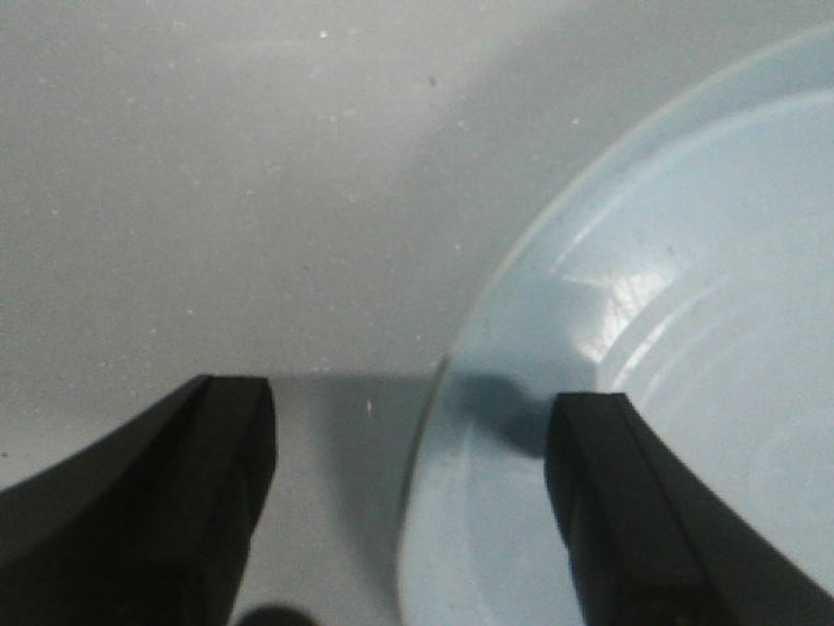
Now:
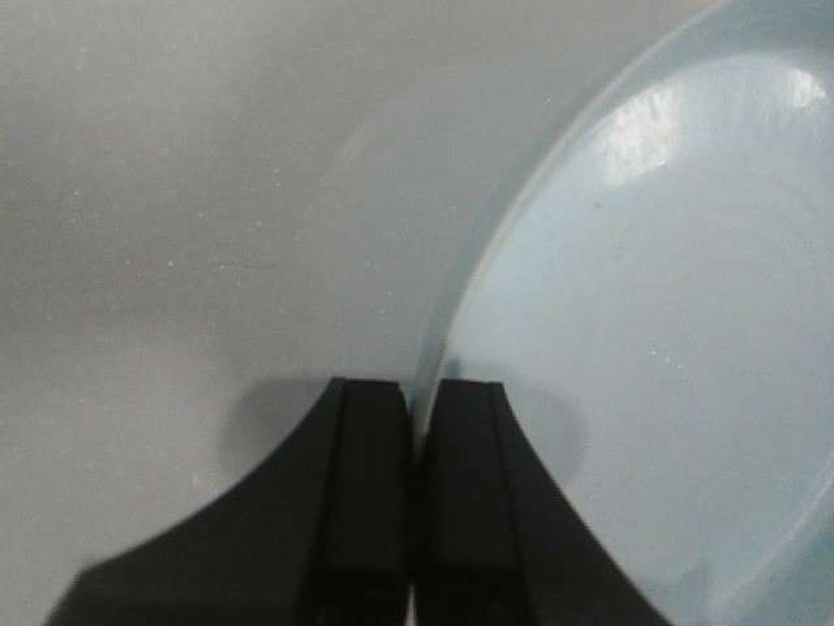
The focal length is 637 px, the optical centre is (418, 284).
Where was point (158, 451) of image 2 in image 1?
out of view
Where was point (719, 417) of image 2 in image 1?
out of view
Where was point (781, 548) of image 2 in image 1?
out of view
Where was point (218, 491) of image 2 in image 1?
out of view
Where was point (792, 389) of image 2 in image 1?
out of view
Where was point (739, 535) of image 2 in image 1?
out of view
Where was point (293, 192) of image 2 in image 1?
out of view
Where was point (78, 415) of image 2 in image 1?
out of view
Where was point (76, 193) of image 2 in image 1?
out of view
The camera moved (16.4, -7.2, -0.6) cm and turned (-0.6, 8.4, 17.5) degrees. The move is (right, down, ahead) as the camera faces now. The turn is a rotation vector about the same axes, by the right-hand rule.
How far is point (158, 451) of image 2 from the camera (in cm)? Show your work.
In image 1: out of view, so can't triangulate
Estimated depth ≈ 15.8 cm
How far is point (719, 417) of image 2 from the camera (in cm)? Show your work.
In image 1: out of view, so can't triangulate
Estimated depth ≈ 16.8 cm
